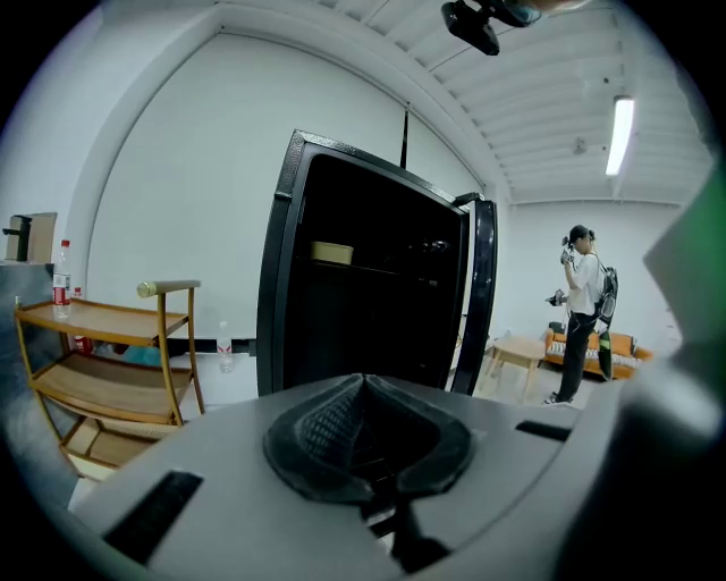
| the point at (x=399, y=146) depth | 1.161 meters. |
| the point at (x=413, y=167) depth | 1.250 meters. |
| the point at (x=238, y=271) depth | 0.691 meters. |
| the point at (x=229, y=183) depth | 0.604 meters. |
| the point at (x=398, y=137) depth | 1.146 meters. |
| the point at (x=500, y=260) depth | 2.151 meters. |
